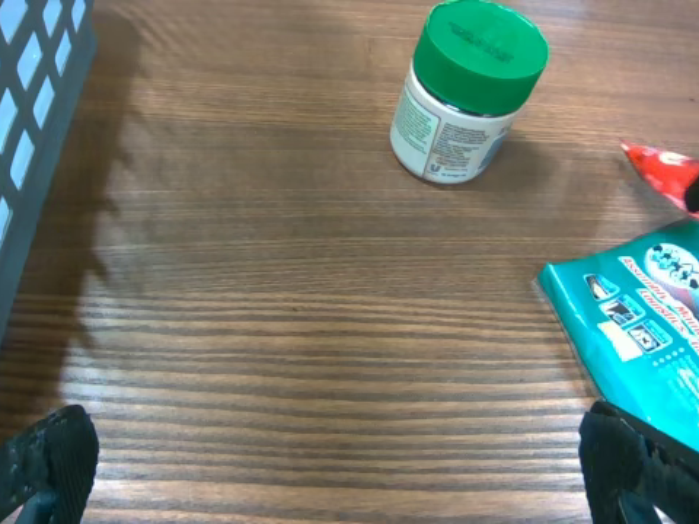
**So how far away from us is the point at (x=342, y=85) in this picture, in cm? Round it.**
33 cm.

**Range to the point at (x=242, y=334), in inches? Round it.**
9 in.

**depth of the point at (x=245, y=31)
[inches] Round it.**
14 in.

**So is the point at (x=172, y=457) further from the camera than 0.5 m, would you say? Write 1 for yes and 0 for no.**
0

